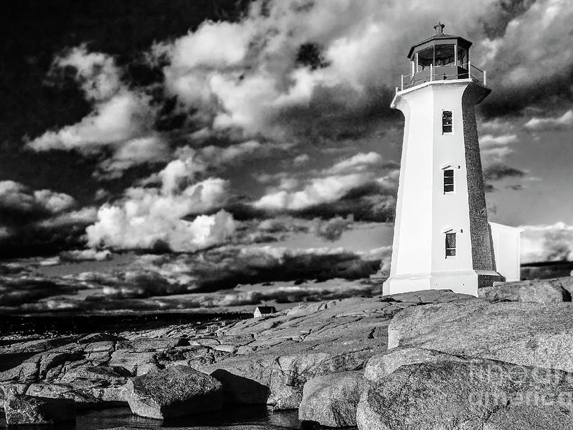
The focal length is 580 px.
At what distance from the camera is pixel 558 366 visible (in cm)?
977

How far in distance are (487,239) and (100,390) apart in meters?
20.5

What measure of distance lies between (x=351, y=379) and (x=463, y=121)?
66.9 ft

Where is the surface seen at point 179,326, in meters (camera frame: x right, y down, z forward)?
(-6.85, 7.10, 36.64)

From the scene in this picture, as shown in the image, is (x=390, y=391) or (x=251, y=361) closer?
(x=390, y=391)

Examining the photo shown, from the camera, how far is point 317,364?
49.6 feet

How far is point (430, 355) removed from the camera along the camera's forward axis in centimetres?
1080

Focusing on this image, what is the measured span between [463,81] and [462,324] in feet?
65.1

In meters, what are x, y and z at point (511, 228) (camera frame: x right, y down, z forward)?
(11.65, 0.71, 29.81)

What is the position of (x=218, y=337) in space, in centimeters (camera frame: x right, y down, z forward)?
(-275, 492, 2309)

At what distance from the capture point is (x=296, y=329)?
21.5m

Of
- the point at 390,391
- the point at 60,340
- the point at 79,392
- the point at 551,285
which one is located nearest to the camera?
the point at 390,391

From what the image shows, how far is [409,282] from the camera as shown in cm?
2840

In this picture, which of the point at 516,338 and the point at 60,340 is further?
the point at 60,340

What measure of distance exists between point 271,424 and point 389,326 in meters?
4.25

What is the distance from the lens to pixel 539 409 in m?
8.12

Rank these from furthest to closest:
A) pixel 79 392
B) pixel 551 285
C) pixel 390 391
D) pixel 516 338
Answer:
pixel 551 285, pixel 79 392, pixel 516 338, pixel 390 391

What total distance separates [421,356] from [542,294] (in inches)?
416

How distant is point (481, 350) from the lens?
1081 centimetres

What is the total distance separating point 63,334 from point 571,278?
131ft

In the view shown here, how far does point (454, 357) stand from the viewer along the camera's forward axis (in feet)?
33.4

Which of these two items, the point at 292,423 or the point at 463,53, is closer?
the point at 292,423

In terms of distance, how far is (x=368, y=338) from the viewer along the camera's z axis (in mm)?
17360
